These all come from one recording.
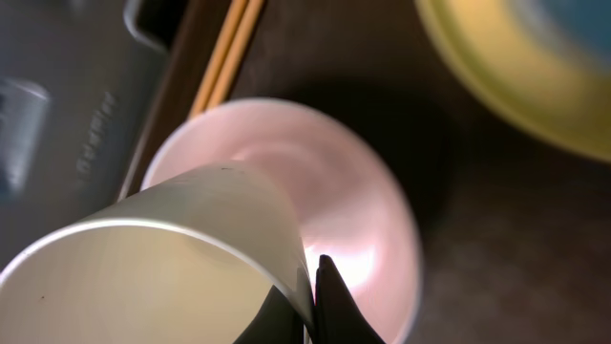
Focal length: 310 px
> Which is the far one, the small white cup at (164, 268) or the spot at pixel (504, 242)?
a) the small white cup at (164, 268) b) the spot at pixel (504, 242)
b)
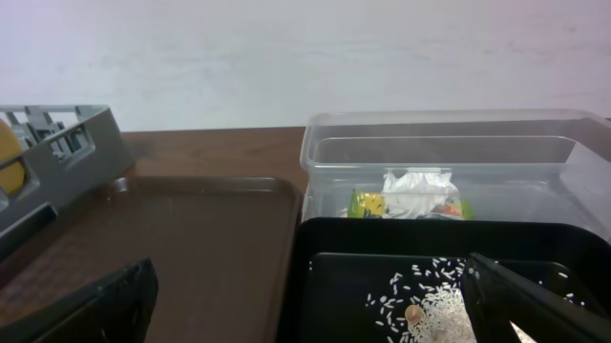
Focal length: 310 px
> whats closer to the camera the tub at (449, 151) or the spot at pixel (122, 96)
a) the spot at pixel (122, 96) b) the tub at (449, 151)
b)
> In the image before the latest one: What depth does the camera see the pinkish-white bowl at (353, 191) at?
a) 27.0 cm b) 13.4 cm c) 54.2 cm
b)
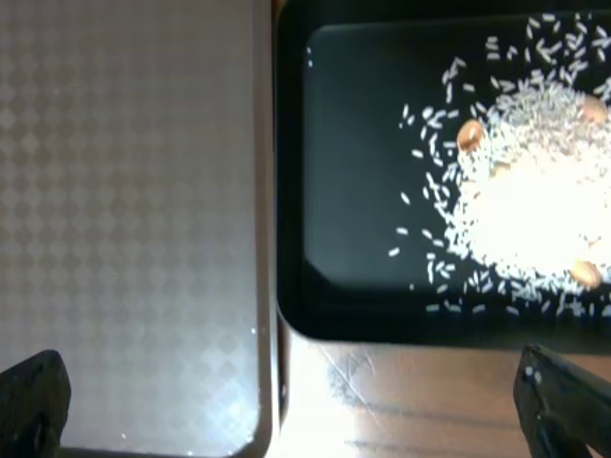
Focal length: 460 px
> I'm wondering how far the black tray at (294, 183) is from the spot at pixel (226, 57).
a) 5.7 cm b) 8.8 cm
b)
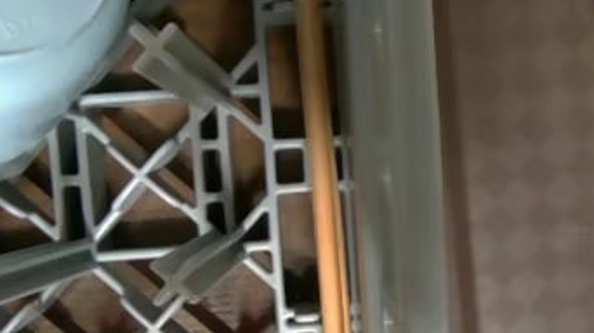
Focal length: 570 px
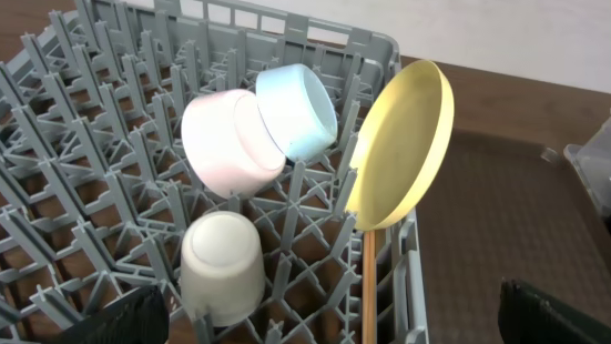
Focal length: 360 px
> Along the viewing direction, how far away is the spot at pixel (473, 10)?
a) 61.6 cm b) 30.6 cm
a)
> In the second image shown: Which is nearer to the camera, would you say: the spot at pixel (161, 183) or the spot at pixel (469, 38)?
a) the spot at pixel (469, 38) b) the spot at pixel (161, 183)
b)
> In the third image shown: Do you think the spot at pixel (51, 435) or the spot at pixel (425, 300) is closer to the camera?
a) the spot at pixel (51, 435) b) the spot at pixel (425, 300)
a)
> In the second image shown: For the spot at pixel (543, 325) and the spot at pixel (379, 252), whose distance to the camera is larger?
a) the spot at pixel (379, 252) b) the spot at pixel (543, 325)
a)
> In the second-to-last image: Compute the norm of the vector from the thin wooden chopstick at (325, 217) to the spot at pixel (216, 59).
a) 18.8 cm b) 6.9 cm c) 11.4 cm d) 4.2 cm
b)
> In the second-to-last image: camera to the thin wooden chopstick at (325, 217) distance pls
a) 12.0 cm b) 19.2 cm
b)
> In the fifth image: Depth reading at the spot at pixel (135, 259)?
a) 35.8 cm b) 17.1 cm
a)
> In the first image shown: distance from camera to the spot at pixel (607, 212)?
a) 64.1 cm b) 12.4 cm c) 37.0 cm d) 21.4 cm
b)
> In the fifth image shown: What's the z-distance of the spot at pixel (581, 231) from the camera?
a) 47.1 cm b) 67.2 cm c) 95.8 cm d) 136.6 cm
a)
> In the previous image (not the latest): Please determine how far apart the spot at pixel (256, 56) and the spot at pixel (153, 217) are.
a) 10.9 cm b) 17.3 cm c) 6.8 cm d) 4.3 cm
c)
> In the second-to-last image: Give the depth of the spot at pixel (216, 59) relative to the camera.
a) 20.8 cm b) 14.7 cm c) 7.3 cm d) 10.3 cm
a)
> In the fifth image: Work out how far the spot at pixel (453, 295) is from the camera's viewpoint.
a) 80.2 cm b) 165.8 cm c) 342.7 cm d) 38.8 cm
d)
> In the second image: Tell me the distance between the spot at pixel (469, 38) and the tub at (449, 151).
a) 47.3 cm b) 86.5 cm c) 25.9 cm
c)
